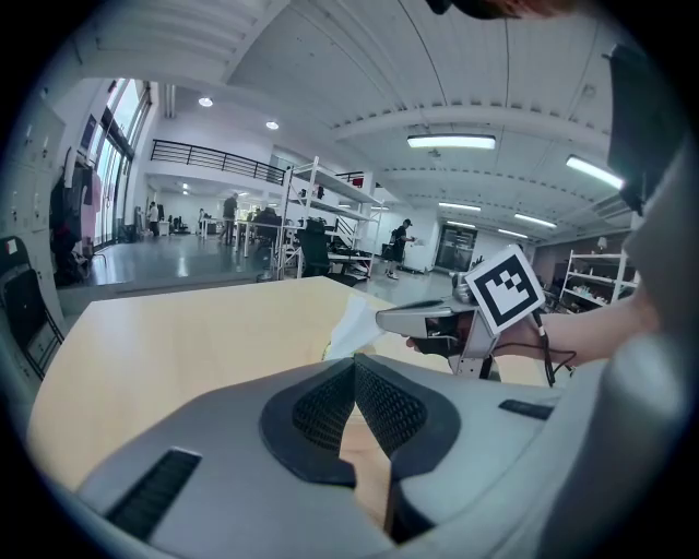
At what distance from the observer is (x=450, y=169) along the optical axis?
8.931 ft

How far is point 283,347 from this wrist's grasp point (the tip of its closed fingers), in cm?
27.1

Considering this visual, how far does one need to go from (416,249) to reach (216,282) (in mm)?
5060

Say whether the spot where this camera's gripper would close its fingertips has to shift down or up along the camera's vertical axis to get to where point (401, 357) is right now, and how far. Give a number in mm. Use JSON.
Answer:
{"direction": "down", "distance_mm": 132}

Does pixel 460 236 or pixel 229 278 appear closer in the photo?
pixel 229 278

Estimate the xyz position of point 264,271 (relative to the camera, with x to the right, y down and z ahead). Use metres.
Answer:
(-1.255, -0.097, 2.246)

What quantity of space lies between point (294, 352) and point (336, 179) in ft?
7.891

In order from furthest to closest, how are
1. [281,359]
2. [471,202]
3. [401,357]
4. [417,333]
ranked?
[471,202] → [401,357] → [281,359] → [417,333]

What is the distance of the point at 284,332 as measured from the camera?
367 millimetres

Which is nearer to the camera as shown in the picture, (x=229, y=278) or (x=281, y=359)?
(x=281, y=359)

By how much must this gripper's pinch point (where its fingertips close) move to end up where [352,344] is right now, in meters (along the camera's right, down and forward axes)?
(-0.006, 0.042, 0.115)

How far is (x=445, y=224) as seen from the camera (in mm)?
4830

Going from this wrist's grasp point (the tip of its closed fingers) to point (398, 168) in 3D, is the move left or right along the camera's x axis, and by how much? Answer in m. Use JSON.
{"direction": "right", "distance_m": 1.079}

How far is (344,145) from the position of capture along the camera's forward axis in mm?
2557

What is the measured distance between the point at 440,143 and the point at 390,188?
8.588 feet

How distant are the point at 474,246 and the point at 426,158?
348.3 cm

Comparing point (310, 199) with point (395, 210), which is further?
point (395, 210)

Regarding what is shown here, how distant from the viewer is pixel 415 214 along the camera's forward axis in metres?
4.837

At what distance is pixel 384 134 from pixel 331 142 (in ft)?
2.975

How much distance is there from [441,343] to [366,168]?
3933mm

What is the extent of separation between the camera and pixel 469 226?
14.882 feet

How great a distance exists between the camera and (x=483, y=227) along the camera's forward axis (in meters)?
4.432

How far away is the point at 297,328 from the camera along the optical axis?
0.397m

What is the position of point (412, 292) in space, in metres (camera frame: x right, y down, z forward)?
(1.349, 0.311, 3.491)

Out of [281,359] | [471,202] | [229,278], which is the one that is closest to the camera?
[281,359]

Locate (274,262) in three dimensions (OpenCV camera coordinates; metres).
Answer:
(-1.184, -0.240, 2.422)

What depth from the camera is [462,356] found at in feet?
0.512
